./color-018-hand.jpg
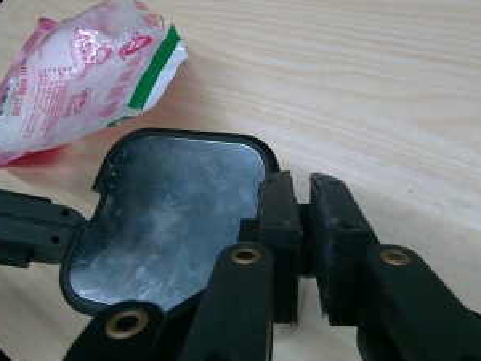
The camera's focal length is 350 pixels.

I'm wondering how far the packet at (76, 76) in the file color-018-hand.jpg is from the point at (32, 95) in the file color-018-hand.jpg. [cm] Estimated: 4.5 centimetres.
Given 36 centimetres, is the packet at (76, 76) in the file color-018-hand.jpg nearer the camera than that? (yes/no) yes
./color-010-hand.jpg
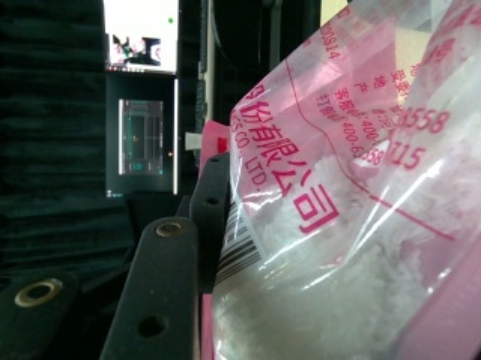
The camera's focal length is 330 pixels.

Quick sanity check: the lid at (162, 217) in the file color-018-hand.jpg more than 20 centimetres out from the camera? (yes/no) no
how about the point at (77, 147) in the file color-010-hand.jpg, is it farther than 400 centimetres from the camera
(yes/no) no
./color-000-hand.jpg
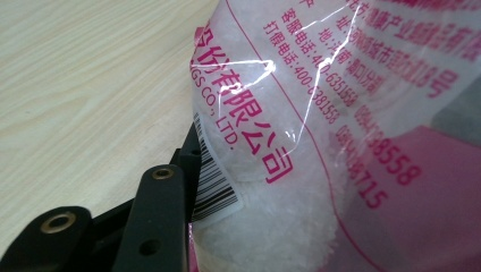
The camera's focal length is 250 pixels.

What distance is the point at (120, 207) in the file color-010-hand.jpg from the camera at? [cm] Around 205.1 centimetres.
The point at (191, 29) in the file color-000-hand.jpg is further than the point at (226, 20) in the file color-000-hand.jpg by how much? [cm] Roughly 12.6 centimetres.
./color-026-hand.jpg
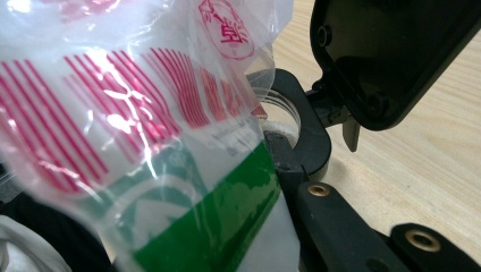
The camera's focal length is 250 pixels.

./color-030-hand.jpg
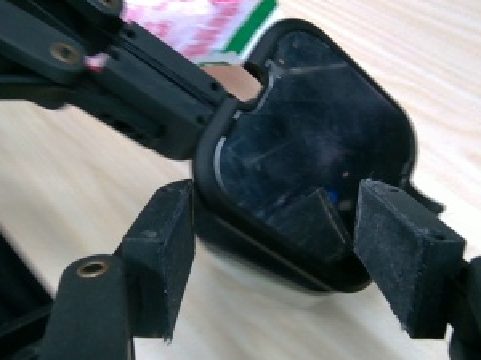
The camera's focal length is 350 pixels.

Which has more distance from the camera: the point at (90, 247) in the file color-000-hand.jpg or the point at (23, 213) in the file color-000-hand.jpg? The point at (23, 213) in the file color-000-hand.jpg, I'd say.
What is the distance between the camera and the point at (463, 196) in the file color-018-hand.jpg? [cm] Close to 17.8 centimetres.
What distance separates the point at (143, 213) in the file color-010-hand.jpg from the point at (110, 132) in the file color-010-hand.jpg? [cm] It comes to 46.4 centimetres.
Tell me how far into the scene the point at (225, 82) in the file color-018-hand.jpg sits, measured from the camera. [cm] The depth is 27.0 centimetres.
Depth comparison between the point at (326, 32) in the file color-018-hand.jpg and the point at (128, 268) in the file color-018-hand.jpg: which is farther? That would be the point at (326, 32) in the file color-018-hand.jpg.
